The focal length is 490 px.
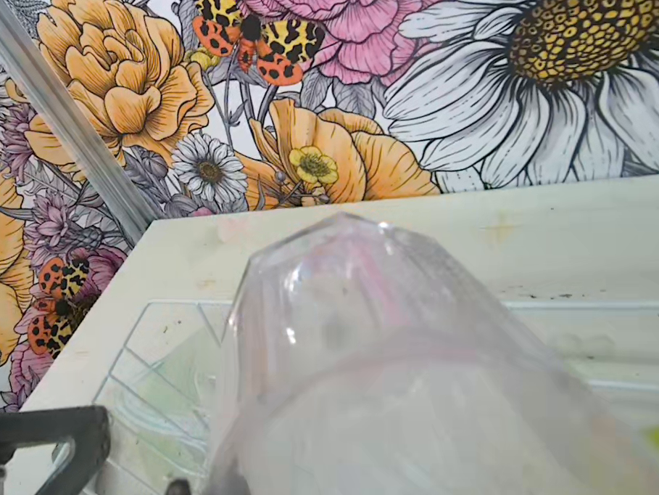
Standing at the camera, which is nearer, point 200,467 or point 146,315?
point 200,467

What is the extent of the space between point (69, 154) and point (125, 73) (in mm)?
182

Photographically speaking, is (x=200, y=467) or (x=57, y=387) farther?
(x=57, y=387)

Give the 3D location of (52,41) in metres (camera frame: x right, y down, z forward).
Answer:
(-0.387, -0.272, 0.603)

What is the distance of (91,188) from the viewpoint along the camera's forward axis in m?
0.734

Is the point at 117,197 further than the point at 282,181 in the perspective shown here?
Yes

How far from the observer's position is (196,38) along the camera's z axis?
0.540 metres

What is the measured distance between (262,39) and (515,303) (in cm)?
33.9

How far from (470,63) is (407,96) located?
0.211 ft

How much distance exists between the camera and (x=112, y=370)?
1.794 feet

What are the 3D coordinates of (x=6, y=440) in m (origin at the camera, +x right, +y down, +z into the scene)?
(-0.115, 0.065, 0.154)

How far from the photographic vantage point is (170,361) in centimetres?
52.9

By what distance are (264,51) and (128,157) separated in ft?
1.071

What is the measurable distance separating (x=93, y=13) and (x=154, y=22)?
0.301 ft

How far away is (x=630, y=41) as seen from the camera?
436mm

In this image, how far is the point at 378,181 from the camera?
1.993 feet

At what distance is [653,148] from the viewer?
19.41 inches

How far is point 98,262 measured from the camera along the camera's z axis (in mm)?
745

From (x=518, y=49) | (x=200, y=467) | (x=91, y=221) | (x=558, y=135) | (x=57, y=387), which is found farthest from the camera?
(x=91, y=221)

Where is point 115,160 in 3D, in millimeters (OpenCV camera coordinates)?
(-352, -132, 738)

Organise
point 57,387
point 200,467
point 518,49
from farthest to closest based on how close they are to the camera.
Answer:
1. point 57,387
2. point 518,49
3. point 200,467

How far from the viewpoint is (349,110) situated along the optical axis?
549 millimetres

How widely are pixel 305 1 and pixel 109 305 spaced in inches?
18.00
